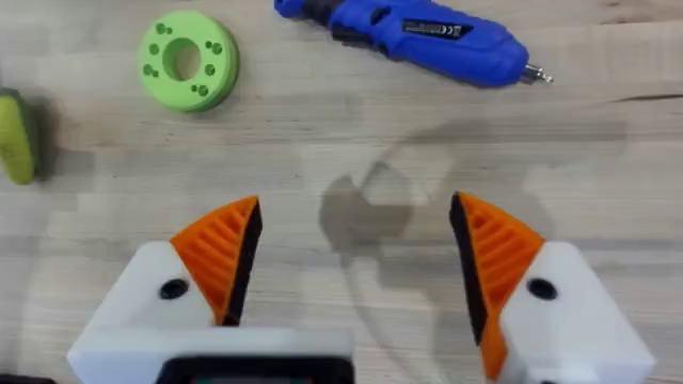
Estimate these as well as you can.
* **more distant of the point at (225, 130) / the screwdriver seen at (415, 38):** The point at (225, 130).
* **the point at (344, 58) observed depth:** 0.340 m.
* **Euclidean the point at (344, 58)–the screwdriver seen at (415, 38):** 0.071 m.
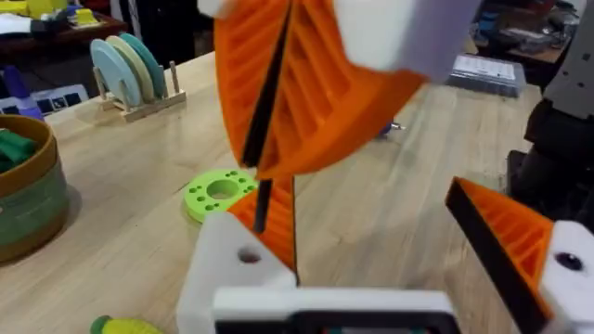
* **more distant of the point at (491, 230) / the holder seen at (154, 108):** The holder seen at (154, 108).
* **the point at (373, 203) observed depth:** 0.434 m.
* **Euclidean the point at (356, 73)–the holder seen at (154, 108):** 0.567 m.
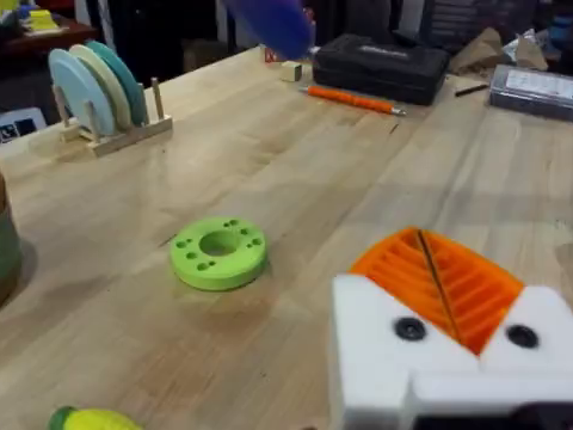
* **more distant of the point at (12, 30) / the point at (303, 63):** The point at (12, 30).
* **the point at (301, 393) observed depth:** 0.310 m.
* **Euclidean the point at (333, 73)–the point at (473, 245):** 0.472 m.
